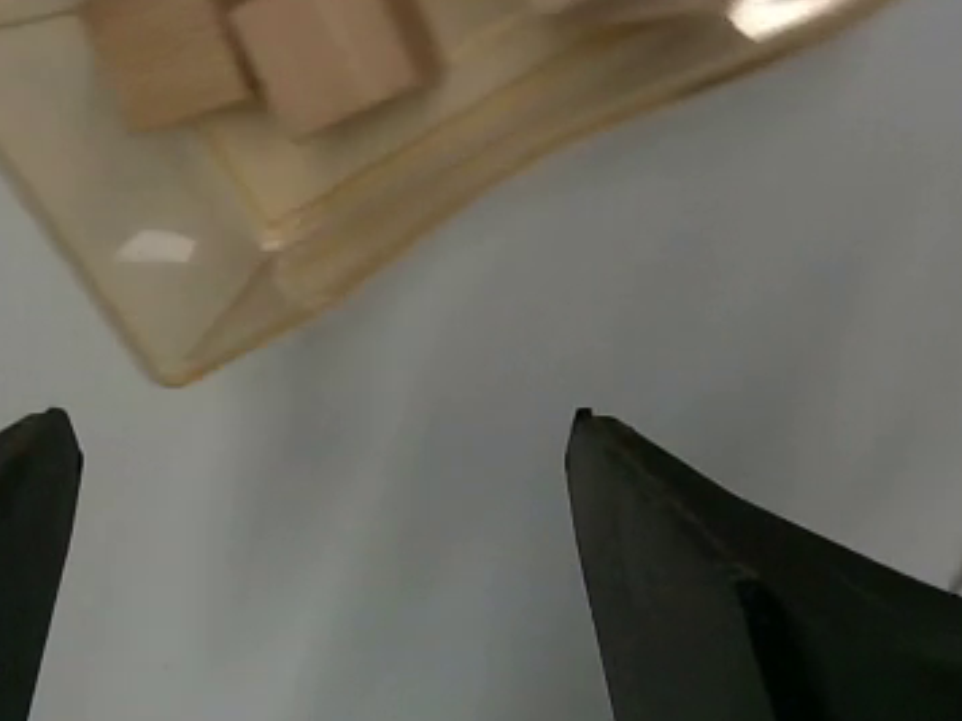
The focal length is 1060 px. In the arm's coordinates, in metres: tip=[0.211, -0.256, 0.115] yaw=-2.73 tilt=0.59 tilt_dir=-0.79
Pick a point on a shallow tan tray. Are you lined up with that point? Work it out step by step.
Shallow tan tray: at (117, 257)
Spot straight below the gripper: (444, 239)
Offset right in the image ≈ -0.084 m
Offset up in the image ≈ -0.009 m
Image right, in the arm's axes = (cos(yaw), sin(yaw)) = (cos(-2.73), sin(-2.73)) = (-0.916, -0.400)
Image up, in the arm's axes = (-sin(yaw), cos(yaw)) = (0.400, -0.916)
Move = offset right × image right + offset up × image up = -0.084 × (-0.916, -0.400) + (-0.009) × (0.400, -0.916) = (0.073, 0.042) m
Target = tip + move = (0.211, -0.256) + (0.073, 0.042) = (0.284, -0.214) m
Distance to move = √(0.073² + 0.042²) = 0.084 m
Lined up (within 0.02 m)? 0.084 ≥ 0.02, so no
